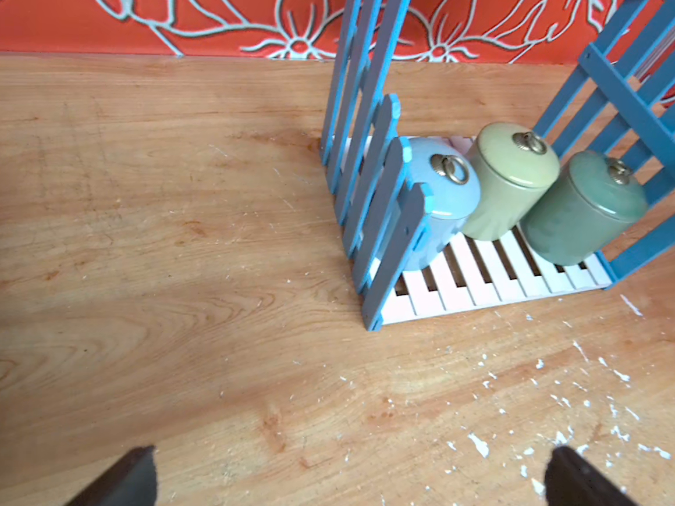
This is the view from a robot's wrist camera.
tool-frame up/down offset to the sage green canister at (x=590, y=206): 46 mm down
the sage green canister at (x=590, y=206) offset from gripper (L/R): 223 mm to the right
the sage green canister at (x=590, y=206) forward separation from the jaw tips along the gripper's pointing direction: 271 mm
